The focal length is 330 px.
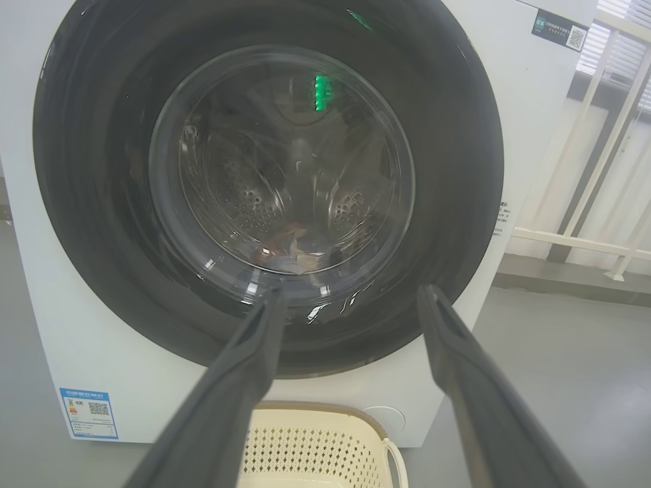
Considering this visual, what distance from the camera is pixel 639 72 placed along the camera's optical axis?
115.6 cm

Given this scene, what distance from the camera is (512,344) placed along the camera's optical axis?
3.216 feet

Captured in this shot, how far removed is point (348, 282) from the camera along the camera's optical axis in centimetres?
45.3

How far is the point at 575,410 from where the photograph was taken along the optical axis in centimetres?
74.3

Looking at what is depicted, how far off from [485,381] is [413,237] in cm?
34.2

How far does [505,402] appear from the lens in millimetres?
59

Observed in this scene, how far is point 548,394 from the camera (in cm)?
79.2

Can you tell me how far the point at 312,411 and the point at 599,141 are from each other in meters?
1.592

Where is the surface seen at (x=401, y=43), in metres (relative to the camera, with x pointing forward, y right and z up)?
(0.309, 0.072, 0.187)

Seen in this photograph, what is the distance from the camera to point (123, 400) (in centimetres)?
49.8

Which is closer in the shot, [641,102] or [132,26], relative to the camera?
[132,26]

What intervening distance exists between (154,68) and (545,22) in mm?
393

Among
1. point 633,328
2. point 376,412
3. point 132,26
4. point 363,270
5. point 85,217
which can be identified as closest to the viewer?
point 132,26

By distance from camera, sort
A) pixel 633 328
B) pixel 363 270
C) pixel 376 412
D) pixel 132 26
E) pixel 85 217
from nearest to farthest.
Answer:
pixel 132 26
pixel 85 217
pixel 363 270
pixel 376 412
pixel 633 328

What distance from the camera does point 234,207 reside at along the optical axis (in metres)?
0.426

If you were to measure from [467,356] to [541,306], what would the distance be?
4.822 feet

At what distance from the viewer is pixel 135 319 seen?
0.407 meters

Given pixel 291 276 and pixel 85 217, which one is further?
pixel 291 276

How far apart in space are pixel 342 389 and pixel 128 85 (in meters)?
0.467

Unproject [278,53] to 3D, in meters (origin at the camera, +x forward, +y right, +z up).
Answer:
(0.338, -0.045, 0.186)

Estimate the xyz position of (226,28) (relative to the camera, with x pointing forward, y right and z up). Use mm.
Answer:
(315, -89, 194)

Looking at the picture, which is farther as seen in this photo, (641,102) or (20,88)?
(641,102)

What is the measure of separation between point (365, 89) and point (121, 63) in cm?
22.4
